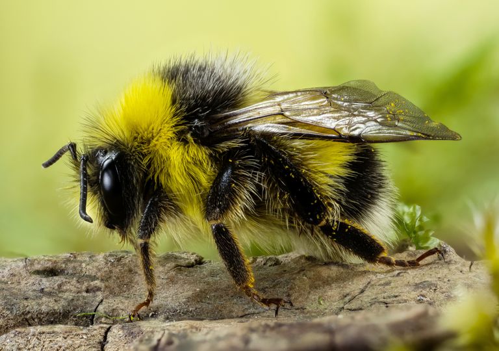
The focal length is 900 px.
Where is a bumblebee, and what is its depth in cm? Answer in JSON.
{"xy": [243, 166], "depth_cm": 3.5}
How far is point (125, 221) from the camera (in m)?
0.036
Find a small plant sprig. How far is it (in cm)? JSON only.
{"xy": [414, 227], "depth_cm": 4.0}
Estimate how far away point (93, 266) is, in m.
0.038
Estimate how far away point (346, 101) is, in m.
0.036
